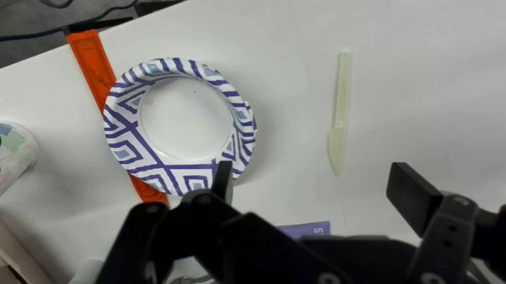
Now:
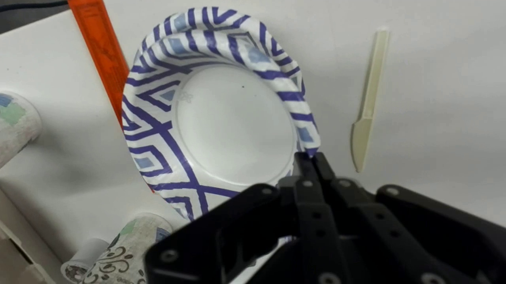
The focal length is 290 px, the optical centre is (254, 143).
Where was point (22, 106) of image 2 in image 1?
[21, 134]
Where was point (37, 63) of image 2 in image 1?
[36, 94]
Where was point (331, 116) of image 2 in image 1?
[308, 127]
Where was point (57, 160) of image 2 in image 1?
[54, 184]
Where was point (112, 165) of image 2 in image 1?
[108, 185]
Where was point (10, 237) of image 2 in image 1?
[9, 264]
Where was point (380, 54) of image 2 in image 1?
[345, 71]
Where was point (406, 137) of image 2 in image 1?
[376, 142]
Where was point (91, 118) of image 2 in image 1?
[87, 141]
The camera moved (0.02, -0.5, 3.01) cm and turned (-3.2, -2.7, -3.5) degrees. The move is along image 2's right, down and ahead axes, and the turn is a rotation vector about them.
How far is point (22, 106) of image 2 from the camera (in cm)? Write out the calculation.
Same point in image 1: (21, 134)
Lens distortion: small
Corrected for the turn = (21, 134) rotated by (3.2, 2.7, 3.5) degrees = (43, 105)
Shift in x = 43 - 22 = 21 px
Pixels from centre = 43 - 254 = -211 px
Depth = (focal length * move right - pixels from centre * move ahead) / shift = (290 * 0.02 - (-211) * 3.01) / 21 = (5.8 - (-635.11)) / 21 = 640.91 / 21 = 30.5 cm
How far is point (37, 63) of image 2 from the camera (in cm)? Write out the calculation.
Same point in image 1: (36, 94)
Lens distortion: small
Corrected for the turn = (36, 94) rotated by (3.2, 2.7, 3.5) degrees = (58, 66)
Shift in x = 58 - 37 = 21 px
Pixels from centre = 58 - 254 = -196 px
Depth = (focal length * move right - pixels from centre * move ahead) / shift = (290 * 0.02 - (-196) * 3.01) / 21 = (5.8 - (-589.96)) / 21 = 595.76 / 21 = 28.4 cm
